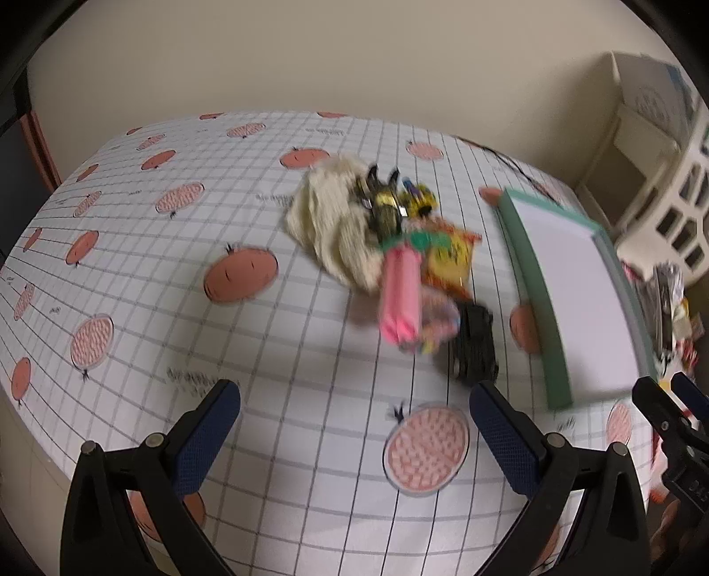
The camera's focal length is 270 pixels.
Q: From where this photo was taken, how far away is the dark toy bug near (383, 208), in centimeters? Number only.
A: 22.2
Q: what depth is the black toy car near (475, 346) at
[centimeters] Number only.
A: 18.9
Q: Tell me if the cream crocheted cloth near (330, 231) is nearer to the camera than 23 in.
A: yes
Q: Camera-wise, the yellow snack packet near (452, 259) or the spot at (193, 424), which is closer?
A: spot at (193, 424)
